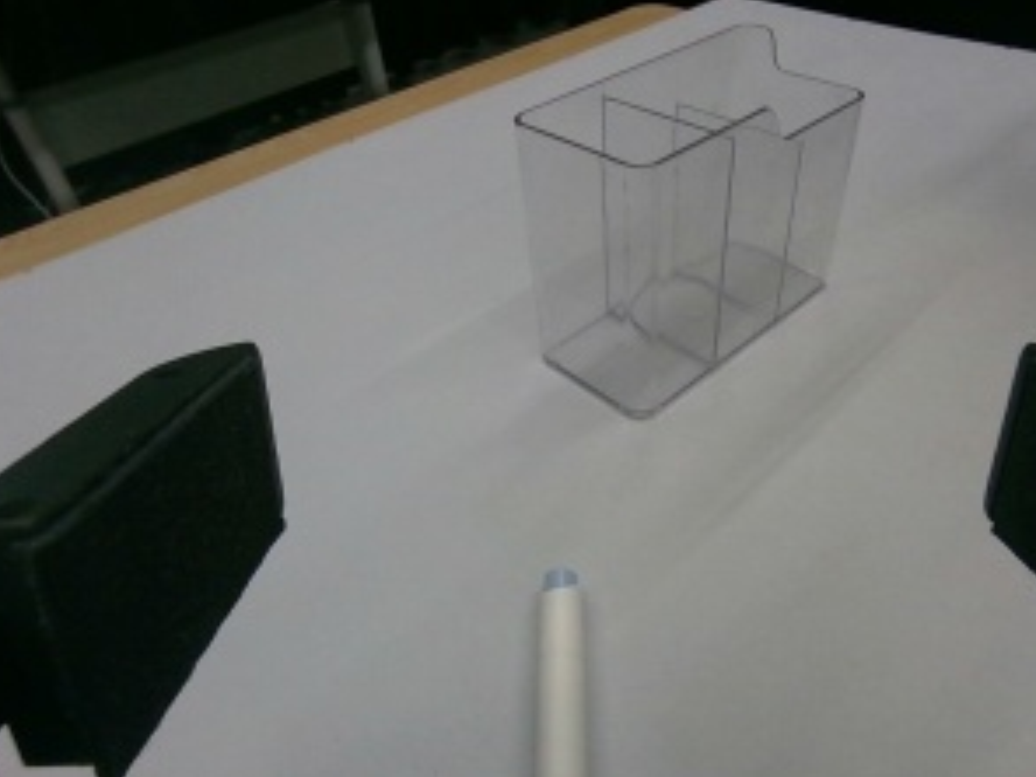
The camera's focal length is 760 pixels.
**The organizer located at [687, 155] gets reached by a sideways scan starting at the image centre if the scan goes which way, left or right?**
right

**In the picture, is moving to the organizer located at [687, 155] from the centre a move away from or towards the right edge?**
towards

